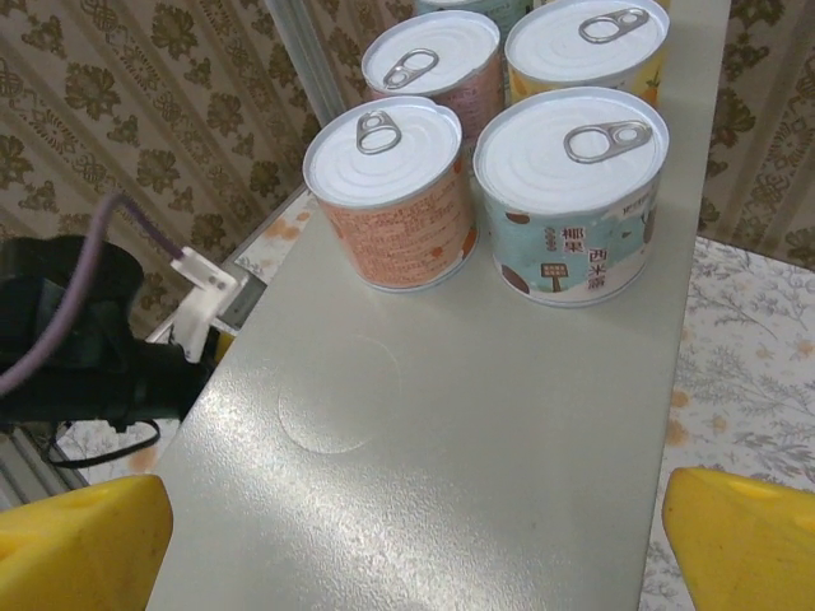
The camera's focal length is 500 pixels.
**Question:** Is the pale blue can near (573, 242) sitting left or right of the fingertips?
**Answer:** right

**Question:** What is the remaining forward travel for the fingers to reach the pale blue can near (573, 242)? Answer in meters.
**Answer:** 0.116

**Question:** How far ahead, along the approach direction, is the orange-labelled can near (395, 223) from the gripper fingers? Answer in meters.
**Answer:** 0.142

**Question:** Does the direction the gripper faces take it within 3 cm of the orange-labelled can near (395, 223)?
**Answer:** Yes

